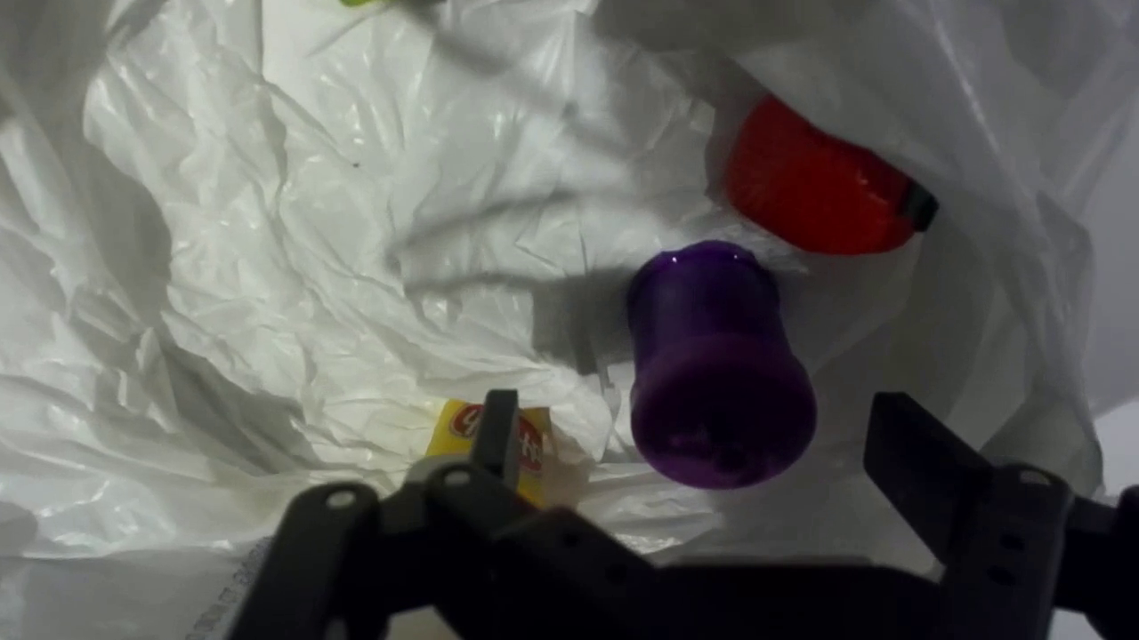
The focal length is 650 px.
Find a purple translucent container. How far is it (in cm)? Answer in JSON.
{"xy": [722, 389], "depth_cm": 15.6}
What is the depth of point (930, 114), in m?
0.11
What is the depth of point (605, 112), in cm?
16.8
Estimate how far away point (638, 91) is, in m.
0.16
